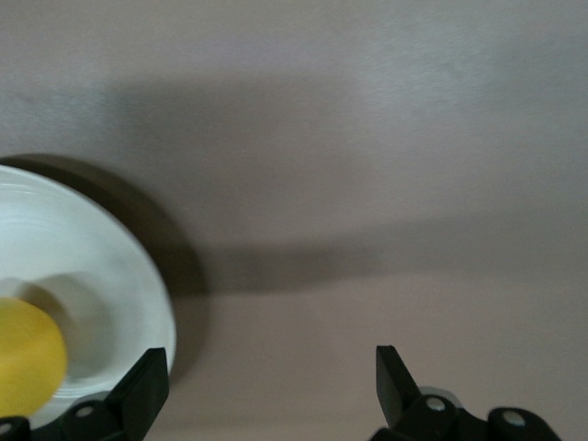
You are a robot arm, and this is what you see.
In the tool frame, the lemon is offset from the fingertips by 14.3 centimetres left, 2.4 centimetres down and 4.2 centimetres forward.
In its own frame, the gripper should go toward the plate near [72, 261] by 13.3 centimetres left and 2.7 centimetres up.
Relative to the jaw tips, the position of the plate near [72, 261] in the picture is higher.
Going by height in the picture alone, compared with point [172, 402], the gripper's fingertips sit higher.
